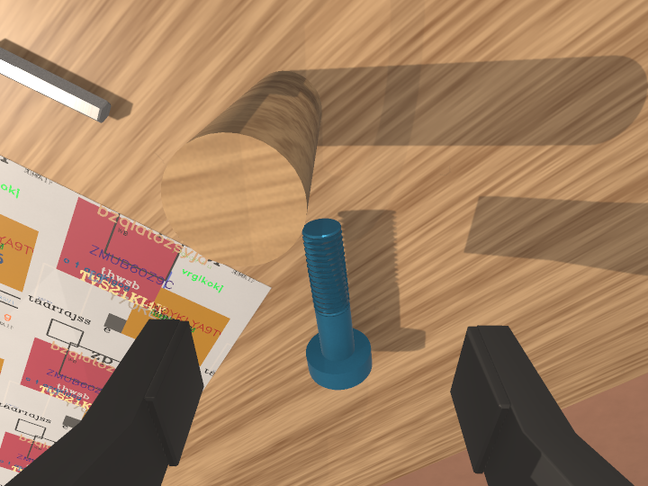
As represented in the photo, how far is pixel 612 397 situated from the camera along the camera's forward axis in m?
1.307

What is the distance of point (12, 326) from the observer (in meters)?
0.204

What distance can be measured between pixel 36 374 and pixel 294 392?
0.144 m

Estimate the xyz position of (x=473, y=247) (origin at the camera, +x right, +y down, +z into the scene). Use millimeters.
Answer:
(65, 2, 174)

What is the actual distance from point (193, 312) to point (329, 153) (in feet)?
0.342

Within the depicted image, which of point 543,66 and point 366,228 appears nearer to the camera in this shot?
point 543,66

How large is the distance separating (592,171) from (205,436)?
247mm

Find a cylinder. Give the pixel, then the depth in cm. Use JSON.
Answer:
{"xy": [247, 175], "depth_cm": 7.1}

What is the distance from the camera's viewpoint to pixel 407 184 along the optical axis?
16.1 cm

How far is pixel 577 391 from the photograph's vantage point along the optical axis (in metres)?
0.217

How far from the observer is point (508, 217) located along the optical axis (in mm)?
166

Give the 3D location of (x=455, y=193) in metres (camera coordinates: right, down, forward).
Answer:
(0.053, -0.020, 0.162)

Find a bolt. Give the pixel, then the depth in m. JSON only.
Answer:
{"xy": [333, 311], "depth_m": 0.165}

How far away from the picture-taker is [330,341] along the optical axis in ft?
0.568

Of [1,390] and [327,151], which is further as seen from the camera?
[1,390]

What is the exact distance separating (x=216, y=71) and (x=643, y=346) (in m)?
0.235

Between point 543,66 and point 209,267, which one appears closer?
point 543,66

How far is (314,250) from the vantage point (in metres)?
0.152

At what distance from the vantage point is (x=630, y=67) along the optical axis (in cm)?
13.7
